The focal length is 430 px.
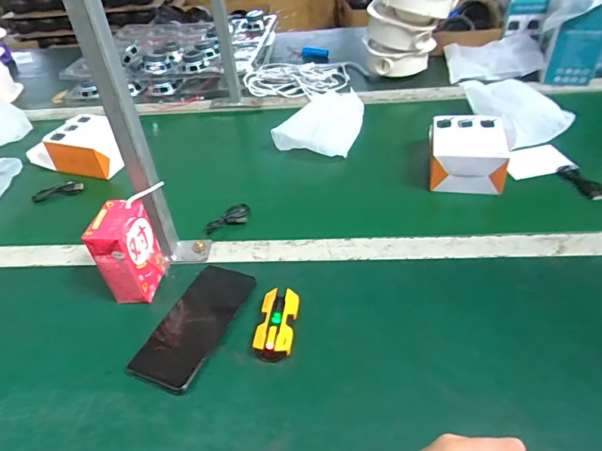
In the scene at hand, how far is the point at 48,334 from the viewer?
0.52m

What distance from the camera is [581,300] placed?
18.69 inches

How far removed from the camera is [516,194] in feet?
2.22

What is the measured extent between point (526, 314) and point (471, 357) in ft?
0.27

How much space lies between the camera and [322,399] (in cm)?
41.3

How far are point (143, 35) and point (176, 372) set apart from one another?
3.684ft

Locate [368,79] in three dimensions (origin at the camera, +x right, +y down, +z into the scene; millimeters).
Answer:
(157, -337, 996)

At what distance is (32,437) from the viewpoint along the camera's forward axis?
1.321 ft

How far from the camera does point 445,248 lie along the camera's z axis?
1.779ft

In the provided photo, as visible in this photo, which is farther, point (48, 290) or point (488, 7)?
point (488, 7)

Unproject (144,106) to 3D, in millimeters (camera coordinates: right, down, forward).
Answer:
(-347, -265, 955)

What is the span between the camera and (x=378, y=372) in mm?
432

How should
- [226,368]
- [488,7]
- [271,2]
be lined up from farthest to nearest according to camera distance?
1. [271,2]
2. [488,7]
3. [226,368]

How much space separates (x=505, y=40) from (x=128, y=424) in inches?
39.75

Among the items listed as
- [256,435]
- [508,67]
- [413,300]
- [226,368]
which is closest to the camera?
[256,435]

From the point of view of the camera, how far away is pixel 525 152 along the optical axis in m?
0.67

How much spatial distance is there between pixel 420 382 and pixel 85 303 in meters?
0.41

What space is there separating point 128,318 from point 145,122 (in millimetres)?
691

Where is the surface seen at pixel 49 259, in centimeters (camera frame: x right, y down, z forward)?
(-34.1, 4.6, 58.4)

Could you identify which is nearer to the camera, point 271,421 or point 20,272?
point 271,421

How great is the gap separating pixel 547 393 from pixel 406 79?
2.521 feet

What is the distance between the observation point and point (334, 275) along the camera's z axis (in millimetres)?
525

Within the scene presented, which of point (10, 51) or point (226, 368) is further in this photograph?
point (10, 51)
